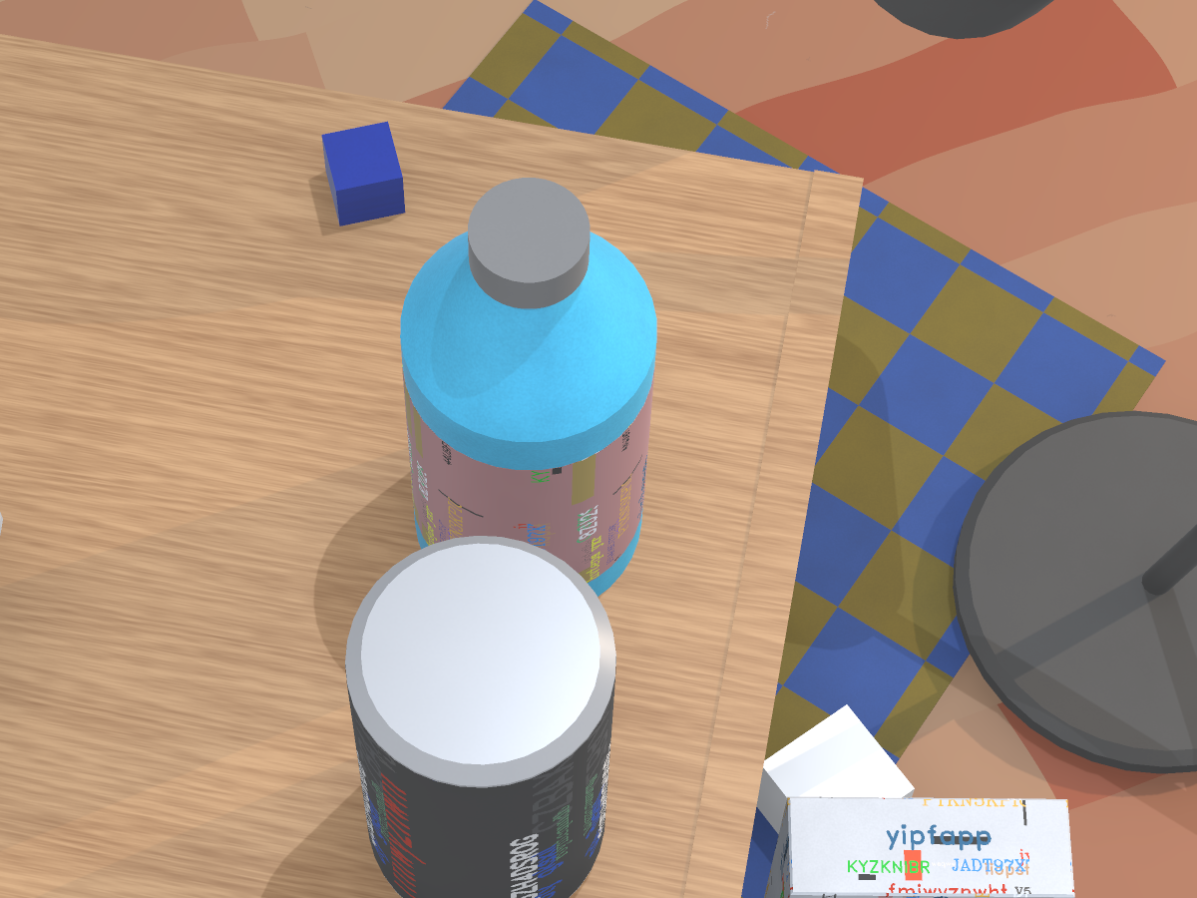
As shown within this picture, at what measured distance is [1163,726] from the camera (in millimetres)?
1176

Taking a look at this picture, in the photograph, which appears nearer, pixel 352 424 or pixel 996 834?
pixel 352 424

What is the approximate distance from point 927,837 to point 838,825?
3.0 centimetres

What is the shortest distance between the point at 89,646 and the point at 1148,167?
646mm

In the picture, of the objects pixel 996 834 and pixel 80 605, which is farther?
pixel 996 834

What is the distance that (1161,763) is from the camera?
117.3 centimetres

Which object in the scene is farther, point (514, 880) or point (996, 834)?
point (996, 834)

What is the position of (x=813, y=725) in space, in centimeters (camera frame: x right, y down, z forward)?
(8.8, 11.3, 119.2)

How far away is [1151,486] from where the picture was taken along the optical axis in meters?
1.224

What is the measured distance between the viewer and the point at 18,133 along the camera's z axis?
0.916 m

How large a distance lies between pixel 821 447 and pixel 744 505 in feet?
1.276

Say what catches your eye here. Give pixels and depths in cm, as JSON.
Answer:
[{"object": "block", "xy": [363, 174], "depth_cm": 88.8}, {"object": "bottle", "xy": [531, 383], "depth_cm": 73.6}]

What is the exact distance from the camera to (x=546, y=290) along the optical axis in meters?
0.714

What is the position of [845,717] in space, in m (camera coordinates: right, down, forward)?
(0.097, 0.105, 1.148)

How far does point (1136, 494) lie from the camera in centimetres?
122.2

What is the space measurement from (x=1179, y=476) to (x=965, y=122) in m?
0.203

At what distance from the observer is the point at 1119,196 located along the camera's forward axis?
1.310 meters

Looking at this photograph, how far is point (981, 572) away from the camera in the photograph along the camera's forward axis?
3.951 ft
